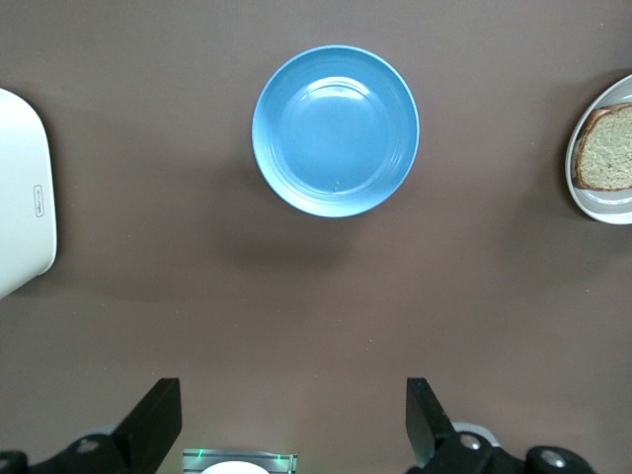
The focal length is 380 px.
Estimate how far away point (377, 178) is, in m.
0.49
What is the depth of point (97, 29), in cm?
42.2
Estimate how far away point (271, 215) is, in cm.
51.1
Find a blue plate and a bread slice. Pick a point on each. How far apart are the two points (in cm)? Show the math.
Blue plate: at (337, 118), depth ≈ 46.6 cm
Bread slice: at (602, 160), depth ≈ 48.4 cm
Gap across the image ≈ 34.3 cm
Depth gap = 48.4 - 46.6 = 1.8 cm
Total distance = sqrt(gap across the image^2 + depth gap^2) = sqrt(34.3^2 + 1.8^2) = 34.3 cm
